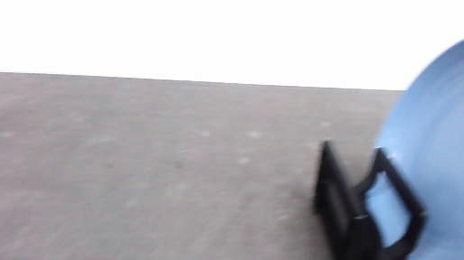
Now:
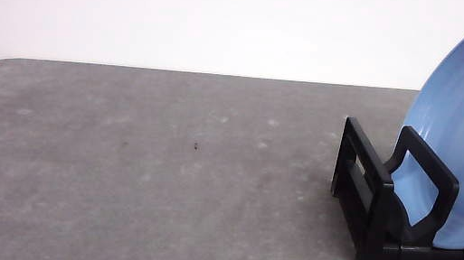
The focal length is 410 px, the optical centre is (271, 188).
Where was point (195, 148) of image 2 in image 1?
[179, 167]
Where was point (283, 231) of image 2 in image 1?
[267, 253]
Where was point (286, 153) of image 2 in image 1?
[268, 169]
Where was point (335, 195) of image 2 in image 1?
[316, 212]
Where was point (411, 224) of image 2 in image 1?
[386, 246]
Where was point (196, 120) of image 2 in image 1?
[179, 135]
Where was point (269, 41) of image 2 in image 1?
[247, 48]
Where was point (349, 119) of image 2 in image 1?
[326, 142]
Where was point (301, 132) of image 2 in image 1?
[282, 144]
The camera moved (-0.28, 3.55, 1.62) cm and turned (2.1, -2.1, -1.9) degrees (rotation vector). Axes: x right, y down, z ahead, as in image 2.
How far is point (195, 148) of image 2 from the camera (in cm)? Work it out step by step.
In image 1: (179, 167)
Lens distortion: small
With the camera's turn undone = (179, 167) rotated by (-2.1, 2.1, 1.9) degrees = (195, 179)
Parallax in y = 179 - 148 = 31 px
Pixels from centre = 179 - 188 = -9 px
Depth = (focal length × move down - pixels from centre × move ahead) / parallax = (410 × 3.55 - (-9) × 1.62) / 31 = (1455.5 - (-14.58)) / 31 = 1470.08 / 31 = 47.4 cm
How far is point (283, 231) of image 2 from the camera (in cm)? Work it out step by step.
In image 1: (267, 253)
Lens distortion: small
With the camera's turn undone = (267, 253) rotated by (-2.1, 2.1, 1.9) degrees = (280, 269)
Parallax in y = 269 - 231 = 38 px
Pixels from centre = 269 - 188 = 81 px
Depth = (focal length × move down - pixels from centre × move ahead) / parallax = (410 × 3.55 - 81 × 1.62) / 38 = (1455.5 - 131.22) / 38 = 1324.28 / 38 = 34.8 cm
